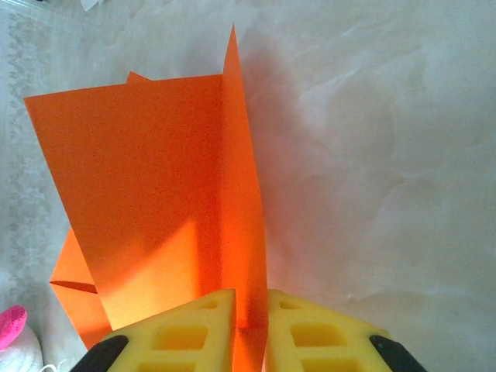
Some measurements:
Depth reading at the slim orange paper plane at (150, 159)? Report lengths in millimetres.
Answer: 100 mm
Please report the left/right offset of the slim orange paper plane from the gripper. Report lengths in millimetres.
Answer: 32 mm to the left
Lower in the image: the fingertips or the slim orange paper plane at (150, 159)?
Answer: the fingertips
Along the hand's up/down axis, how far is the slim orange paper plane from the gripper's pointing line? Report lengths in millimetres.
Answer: 38 mm up
